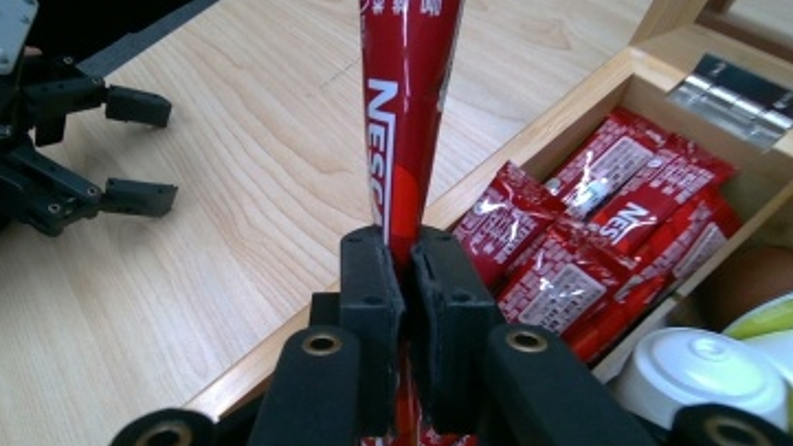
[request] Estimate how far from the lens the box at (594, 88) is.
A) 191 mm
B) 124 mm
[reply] A
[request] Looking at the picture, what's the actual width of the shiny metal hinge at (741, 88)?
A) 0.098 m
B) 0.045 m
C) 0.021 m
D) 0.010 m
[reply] C
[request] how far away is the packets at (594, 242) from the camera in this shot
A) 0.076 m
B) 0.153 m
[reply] B
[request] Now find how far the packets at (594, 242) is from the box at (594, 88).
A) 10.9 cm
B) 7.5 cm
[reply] B
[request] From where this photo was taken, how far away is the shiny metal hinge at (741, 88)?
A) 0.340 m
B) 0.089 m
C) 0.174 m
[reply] C
